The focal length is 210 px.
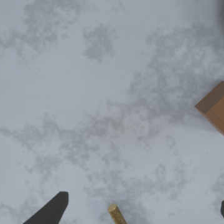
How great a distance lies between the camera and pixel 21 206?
0.854 ft

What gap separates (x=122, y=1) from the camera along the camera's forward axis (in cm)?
19.6

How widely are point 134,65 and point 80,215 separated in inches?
7.45

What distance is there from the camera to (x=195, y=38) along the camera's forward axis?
195 millimetres

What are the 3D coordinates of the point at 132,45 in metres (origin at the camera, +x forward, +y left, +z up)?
(0.204, -0.021, 0.067)

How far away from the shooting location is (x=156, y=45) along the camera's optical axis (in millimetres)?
201

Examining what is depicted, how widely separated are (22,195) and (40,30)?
19.0 centimetres

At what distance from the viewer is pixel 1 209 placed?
0.264 metres

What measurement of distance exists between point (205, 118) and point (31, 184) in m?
0.213

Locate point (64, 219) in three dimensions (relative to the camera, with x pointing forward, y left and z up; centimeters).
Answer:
(25.8, 5.8, -13.2)

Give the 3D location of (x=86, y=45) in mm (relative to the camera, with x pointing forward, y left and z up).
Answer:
(209, 25, 67)

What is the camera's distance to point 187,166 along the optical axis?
22.5 centimetres

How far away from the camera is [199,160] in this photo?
0.729 ft

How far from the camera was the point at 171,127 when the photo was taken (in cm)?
21.8

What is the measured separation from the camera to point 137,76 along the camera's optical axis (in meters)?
0.210
